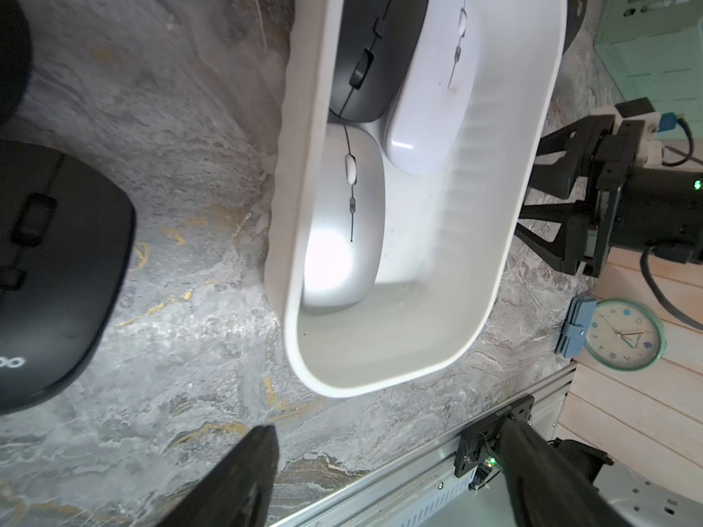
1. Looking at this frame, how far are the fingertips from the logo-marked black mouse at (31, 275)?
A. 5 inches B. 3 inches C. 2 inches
A. 5 inches
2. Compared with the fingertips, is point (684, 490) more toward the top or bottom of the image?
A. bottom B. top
A. bottom
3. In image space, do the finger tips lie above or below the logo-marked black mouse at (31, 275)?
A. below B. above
A. below
